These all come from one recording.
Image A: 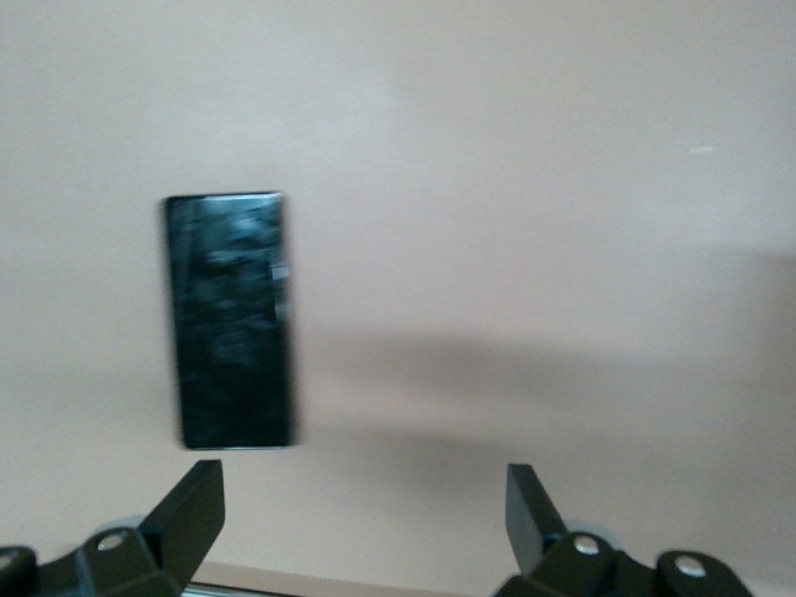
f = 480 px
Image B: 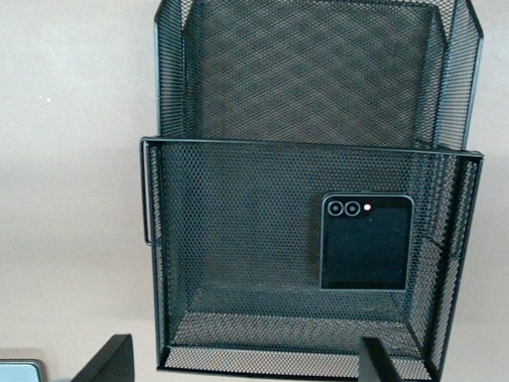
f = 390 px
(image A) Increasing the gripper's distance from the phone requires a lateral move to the right.
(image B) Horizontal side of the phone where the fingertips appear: left
